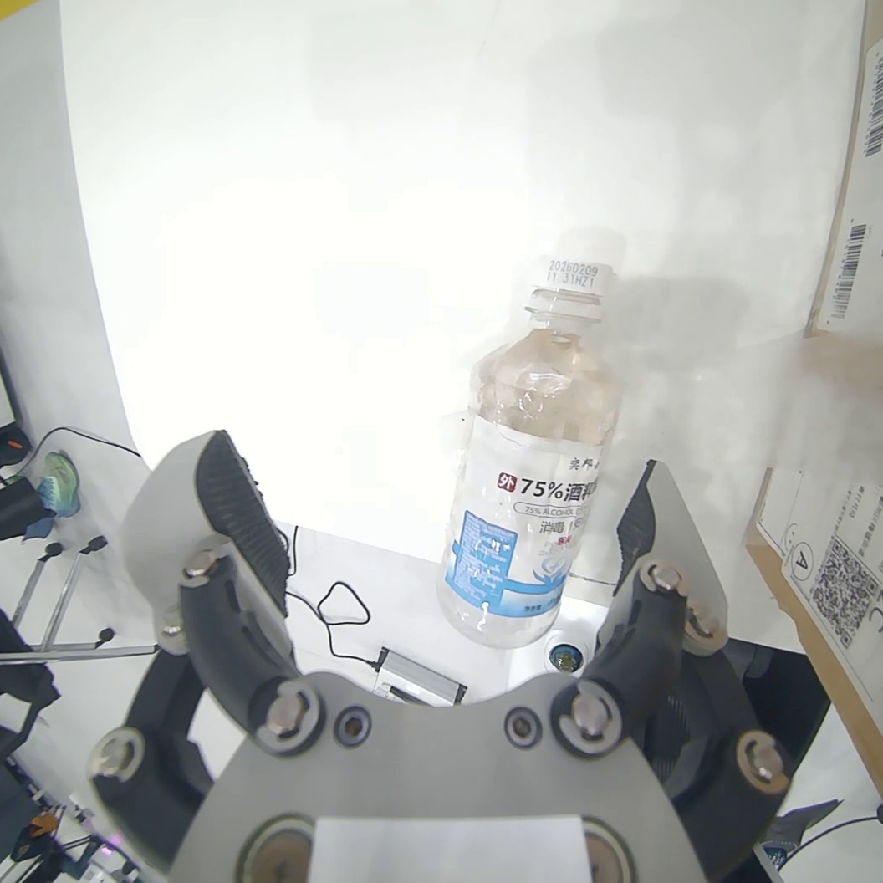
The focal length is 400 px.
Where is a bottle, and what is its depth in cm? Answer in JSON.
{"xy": [547, 400], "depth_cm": 15.4}
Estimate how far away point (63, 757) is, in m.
2.91
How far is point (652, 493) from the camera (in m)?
0.11
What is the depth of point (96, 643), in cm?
187.3
